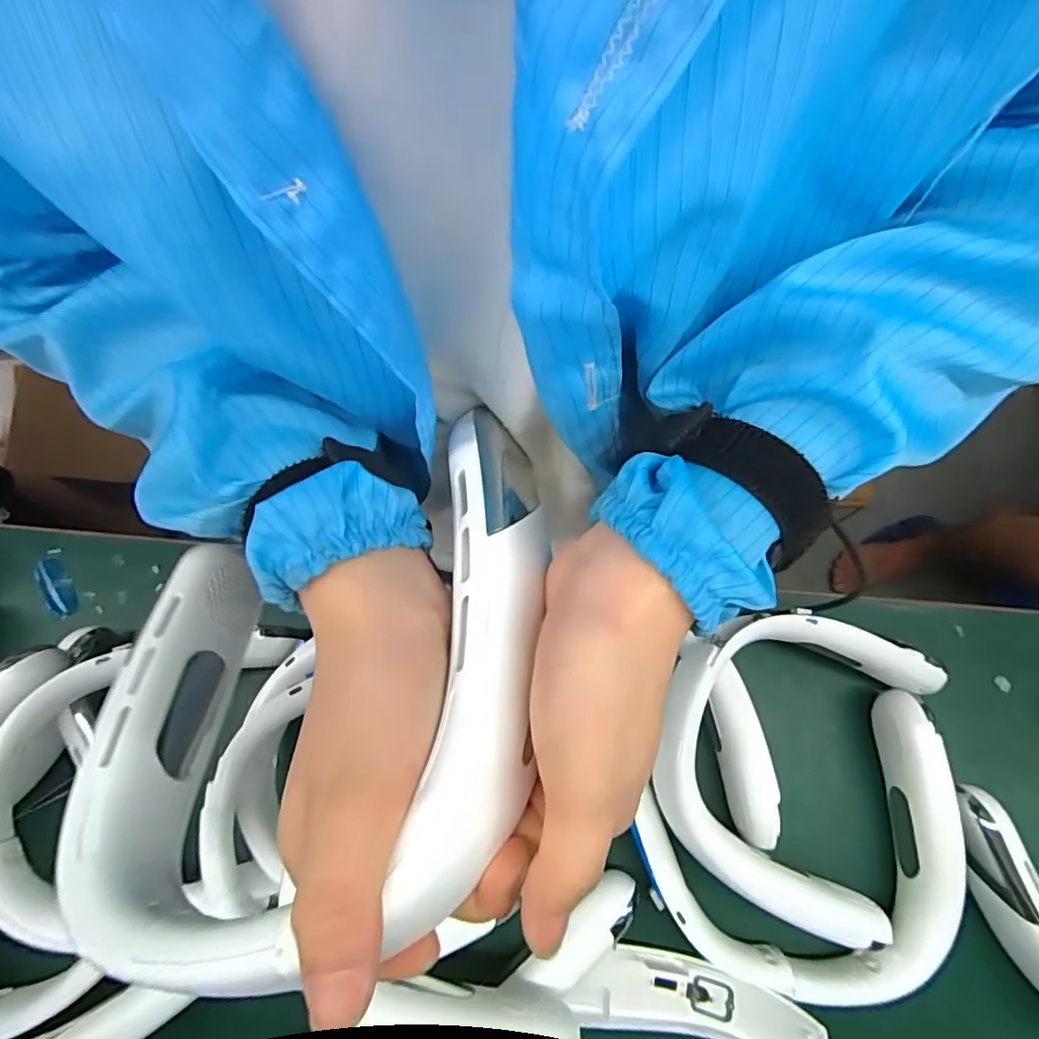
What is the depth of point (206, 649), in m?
0.195
